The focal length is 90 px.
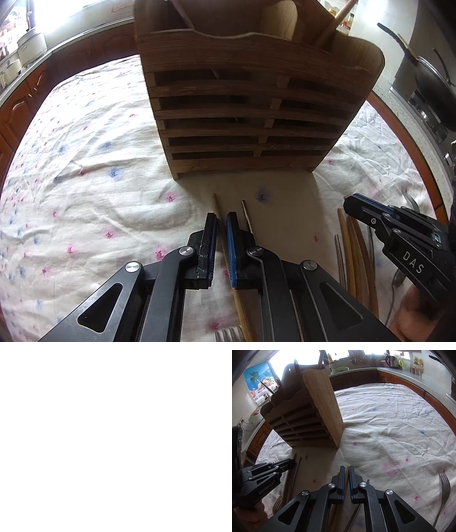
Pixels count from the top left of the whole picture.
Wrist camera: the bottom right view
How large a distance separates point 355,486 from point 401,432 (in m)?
0.137

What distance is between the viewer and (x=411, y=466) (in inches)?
4.01

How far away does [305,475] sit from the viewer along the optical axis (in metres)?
0.141

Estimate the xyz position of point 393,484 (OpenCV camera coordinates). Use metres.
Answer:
(0.065, 0.053, 0.097)

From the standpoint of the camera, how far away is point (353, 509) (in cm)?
9.2

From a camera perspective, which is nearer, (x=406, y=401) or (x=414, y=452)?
(x=414, y=452)

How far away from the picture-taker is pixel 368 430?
0.165 metres

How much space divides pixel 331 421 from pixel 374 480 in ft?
0.357

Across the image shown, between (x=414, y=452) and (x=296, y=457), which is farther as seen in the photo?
(x=296, y=457)

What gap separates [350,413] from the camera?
218 millimetres

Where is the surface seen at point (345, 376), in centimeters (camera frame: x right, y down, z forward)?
(-0.7, -93.6, 88.5)

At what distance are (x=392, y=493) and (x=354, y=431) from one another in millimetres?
135

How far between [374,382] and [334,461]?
1246mm

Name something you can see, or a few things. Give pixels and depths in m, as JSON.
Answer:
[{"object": "cloth-covered bench", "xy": [393, 422], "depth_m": 0.161}]

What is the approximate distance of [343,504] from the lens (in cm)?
9.9

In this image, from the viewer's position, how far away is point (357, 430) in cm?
17.3

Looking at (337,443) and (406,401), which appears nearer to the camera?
(337,443)

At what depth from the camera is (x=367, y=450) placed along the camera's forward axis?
14.1 cm
